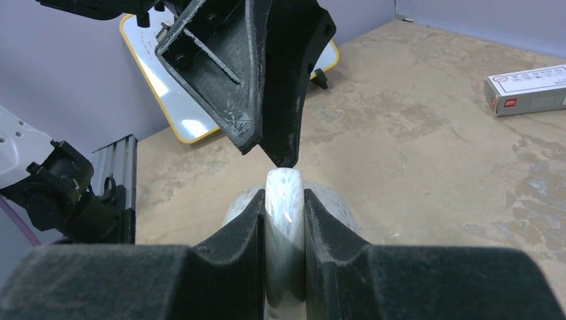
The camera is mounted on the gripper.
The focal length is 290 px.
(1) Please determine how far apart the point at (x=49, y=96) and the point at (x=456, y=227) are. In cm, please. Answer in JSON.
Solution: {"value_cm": 73.4}
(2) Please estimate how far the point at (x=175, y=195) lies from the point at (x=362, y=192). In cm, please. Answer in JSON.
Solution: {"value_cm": 29.6}
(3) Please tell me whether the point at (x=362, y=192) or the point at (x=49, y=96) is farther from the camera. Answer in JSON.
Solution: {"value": "point at (x=49, y=96)"}
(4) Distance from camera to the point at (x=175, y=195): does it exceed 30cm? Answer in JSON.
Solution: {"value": true}
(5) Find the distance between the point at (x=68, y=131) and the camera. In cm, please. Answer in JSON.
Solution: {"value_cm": 62.0}
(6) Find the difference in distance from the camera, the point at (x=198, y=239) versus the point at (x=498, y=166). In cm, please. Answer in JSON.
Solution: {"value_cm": 5.2}
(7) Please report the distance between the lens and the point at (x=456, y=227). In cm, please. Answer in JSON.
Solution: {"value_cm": 29.9}
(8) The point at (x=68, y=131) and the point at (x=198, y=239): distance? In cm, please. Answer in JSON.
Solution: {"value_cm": 45.7}
